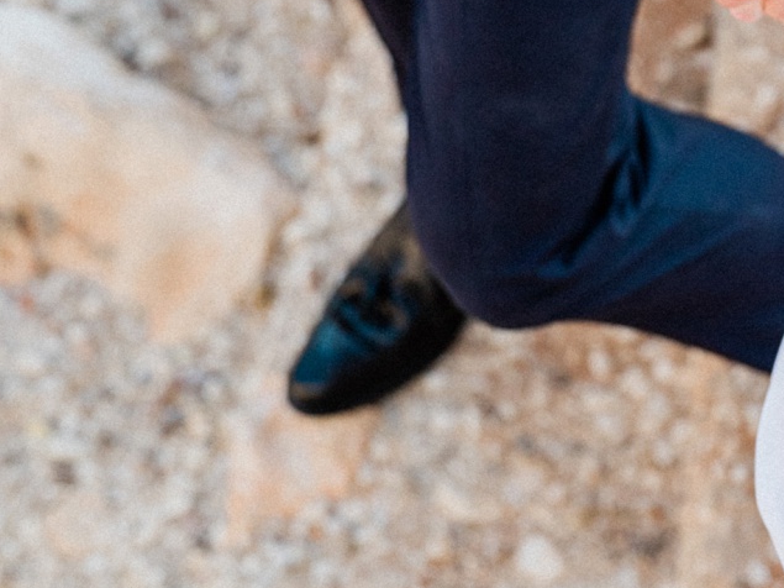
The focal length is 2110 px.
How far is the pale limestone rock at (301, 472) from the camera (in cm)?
281.2
